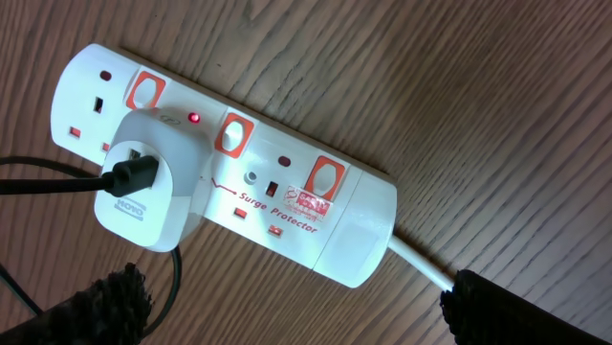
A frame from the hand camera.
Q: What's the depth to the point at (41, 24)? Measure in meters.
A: 0.196m
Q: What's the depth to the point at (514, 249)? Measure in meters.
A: 0.186m
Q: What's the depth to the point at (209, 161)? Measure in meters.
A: 0.156m
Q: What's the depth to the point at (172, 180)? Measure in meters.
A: 0.141m
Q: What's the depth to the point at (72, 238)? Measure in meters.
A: 0.235m
